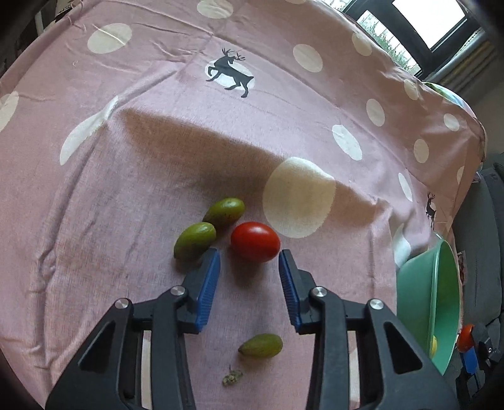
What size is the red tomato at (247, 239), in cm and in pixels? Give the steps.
Actual size ~ 3.3 cm
Edge pixels: (230, 236), (280, 247)
Apparent size = sqrt((280 - 230)**2 + (247 - 236)**2) = 51 px
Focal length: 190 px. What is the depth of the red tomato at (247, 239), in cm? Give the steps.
Distance from the camera = focal length * actual size / apparent size = 190 * 3.3 / 51 = 12.3 cm
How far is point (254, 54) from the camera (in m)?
0.23
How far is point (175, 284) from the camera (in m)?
0.11
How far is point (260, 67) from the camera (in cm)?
23.0
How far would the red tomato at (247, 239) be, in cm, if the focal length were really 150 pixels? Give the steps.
Distance from the camera = focal length * actual size / apparent size = 150 * 3.3 / 51 = 9.7 cm
